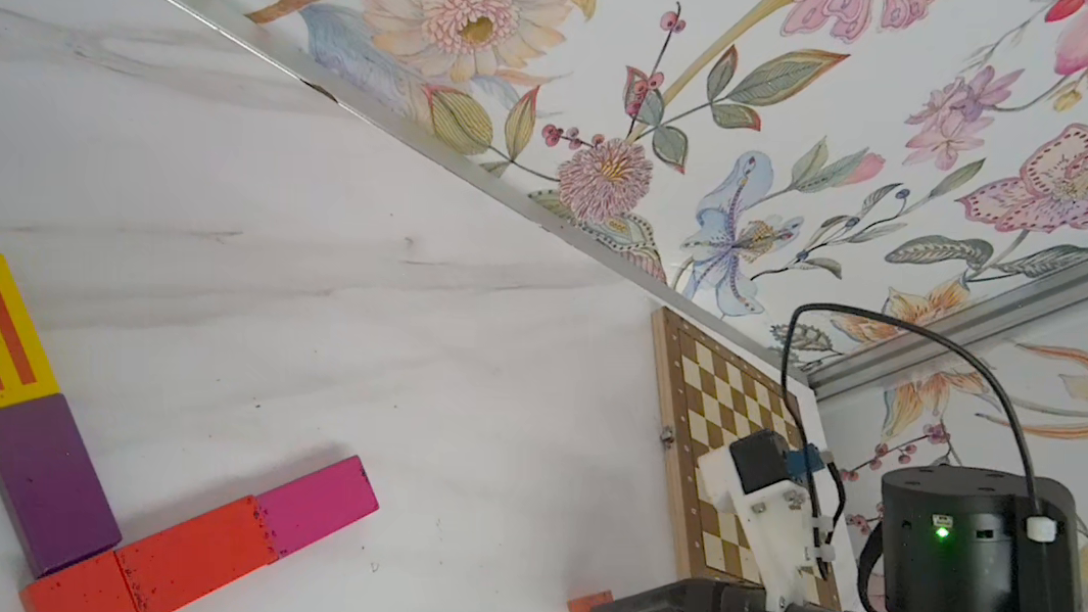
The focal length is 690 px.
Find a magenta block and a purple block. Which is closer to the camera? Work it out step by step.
Magenta block: pixel (321, 502), depth ≈ 32.7 cm
Purple block: pixel (28, 434), depth ≈ 25.6 cm
Depths: 25.6 < 32.7
Closer to the camera: purple block
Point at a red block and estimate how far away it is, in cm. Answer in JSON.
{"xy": [185, 562], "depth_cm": 27.7}
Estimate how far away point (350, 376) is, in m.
0.383
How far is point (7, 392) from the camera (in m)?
0.256
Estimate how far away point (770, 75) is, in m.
0.524
